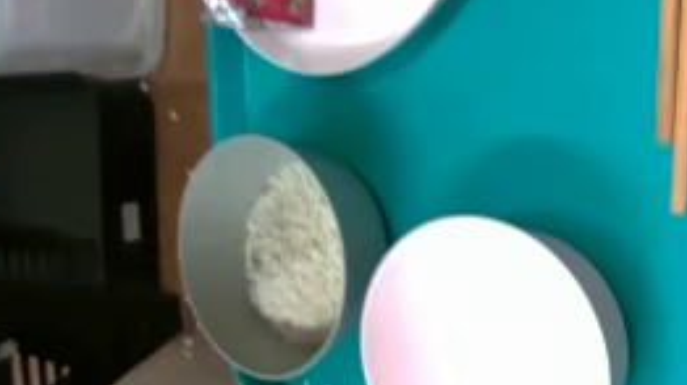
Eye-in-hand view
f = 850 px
Could you check if the spot at (x=475, y=331) is closer to the camera than 30 inches? Return a boolean.
True

Let me know whether the spot at (x=510, y=74) is farther from the camera than 7 inches. Return a boolean.
True

Which object lies further away from the lens, the spot at (x=648, y=278) or the spot at (x=14, y=158)?
The spot at (x=14, y=158)

Please report the distance between the lens and the spot at (x=74, y=302). Round it.
11 inches

